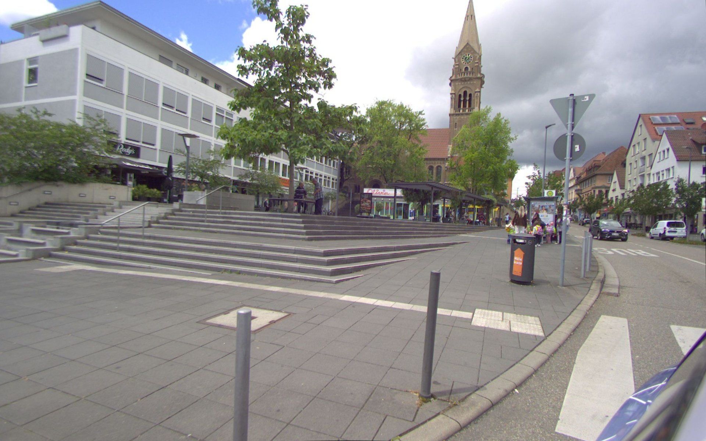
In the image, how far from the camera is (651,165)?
2141 inches

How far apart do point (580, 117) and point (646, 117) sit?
66056 mm

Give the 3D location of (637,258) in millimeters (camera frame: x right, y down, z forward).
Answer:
(11639, 1626, 14674)

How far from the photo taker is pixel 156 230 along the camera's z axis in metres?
11.6

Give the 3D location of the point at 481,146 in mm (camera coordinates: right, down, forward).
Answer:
(19792, -9912, 54190)

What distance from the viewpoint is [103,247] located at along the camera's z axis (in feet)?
34.1

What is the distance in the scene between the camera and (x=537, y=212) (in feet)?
59.6

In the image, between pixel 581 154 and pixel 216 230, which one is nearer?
pixel 581 154

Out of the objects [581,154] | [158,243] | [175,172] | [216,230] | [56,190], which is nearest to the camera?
[581,154]

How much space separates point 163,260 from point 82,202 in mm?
12473

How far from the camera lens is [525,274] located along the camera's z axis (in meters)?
7.71

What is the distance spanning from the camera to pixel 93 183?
20.1 meters

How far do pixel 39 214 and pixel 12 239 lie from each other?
5386 millimetres

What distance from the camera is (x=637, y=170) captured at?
5966 centimetres

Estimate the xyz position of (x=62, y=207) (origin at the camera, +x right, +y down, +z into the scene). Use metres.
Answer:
(-13.20, -0.38, 16.85)

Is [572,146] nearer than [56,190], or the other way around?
[572,146]

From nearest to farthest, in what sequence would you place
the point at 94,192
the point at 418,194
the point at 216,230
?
1. the point at 216,230
2. the point at 94,192
3. the point at 418,194

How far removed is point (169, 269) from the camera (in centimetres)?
842

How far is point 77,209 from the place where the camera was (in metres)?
16.4

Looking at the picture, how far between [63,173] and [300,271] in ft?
58.2

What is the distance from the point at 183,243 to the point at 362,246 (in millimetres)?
4760

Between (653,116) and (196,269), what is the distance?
71237 mm
